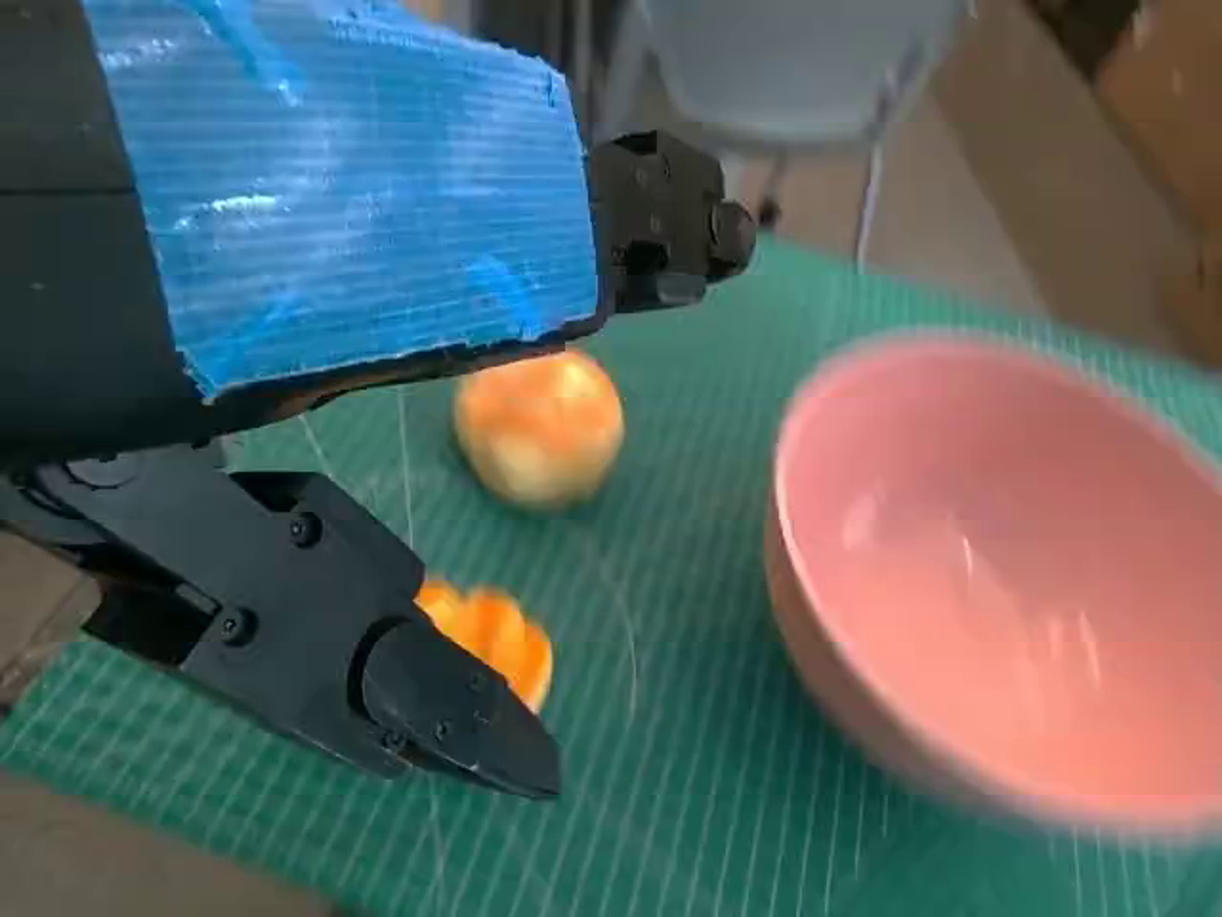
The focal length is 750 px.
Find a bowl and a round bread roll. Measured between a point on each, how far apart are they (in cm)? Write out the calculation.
Bowl: pixel (995, 533), depth ≈ 34.2 cm
Round bread roll: pixel (537, 421), depth ≈ 32.2 cm
Offset in the image plane ≈ 21.4 cm
Depth offset = 34.2 − 32.2 = 2.0 cm
Straight-line distance = √(offset in the image plane² + depth offset²) = √(21.4² + 2.0²) = 21.5 cm
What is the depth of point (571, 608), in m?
0.321
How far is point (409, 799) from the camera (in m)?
0.267
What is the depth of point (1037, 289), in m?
1.631
